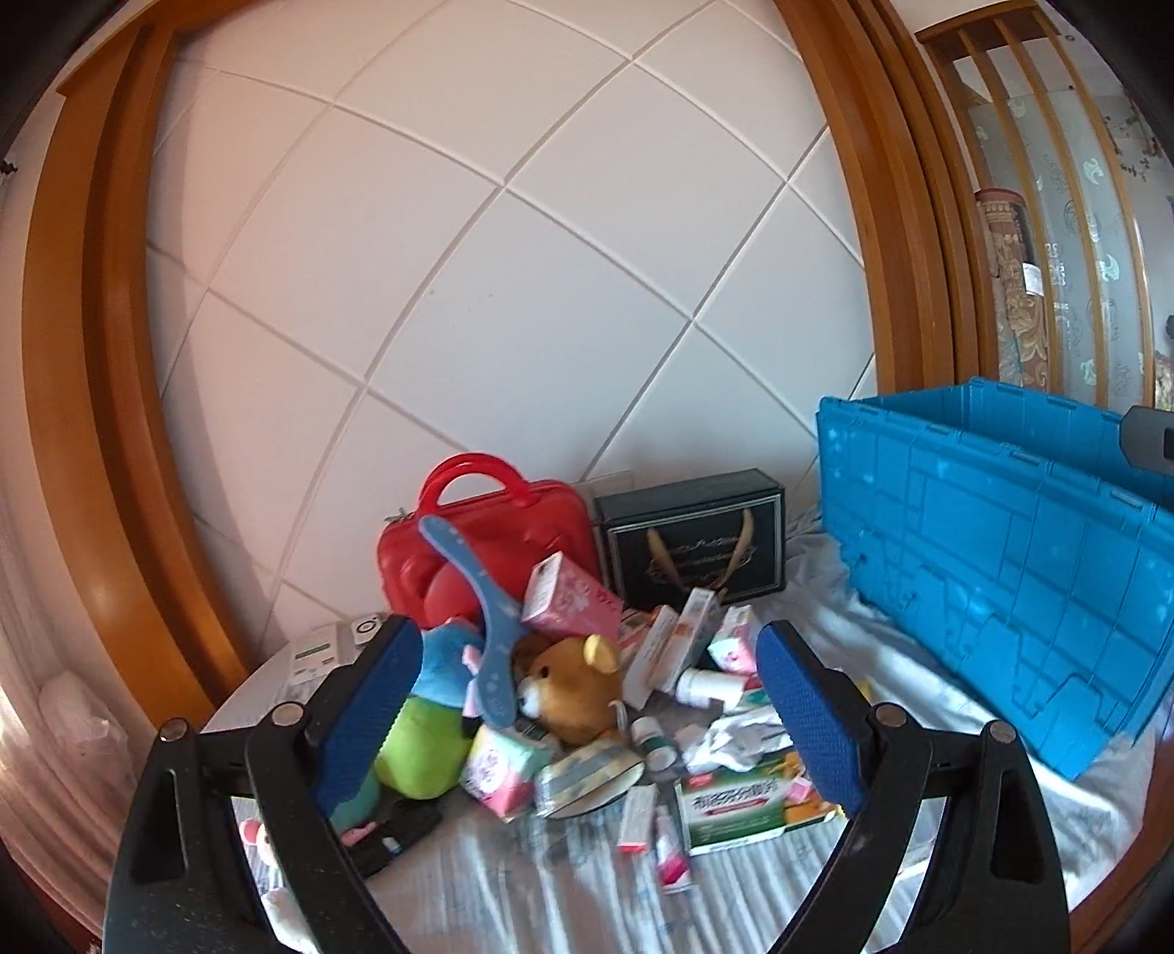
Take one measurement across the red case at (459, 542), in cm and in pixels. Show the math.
True size: about 27.5 cm
Edge pixels: (380, 574), (579, 496)
Size in pixels = sqrt((579 - 380)^2 + (574 - 496)^2) = 214 px
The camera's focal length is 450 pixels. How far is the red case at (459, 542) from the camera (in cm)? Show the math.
Distance from the camera = focal length * true size / size in pixels = 450 * 27.5 / 214 = 57.8 cm
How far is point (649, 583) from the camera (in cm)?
63.2
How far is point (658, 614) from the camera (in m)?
0.540
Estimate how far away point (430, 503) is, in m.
0.544
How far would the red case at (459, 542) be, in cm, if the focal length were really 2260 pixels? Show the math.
Distance from the camera = focal length * true size / size in pixels = 2260 * 27.5 / 214 = 290.4 cm
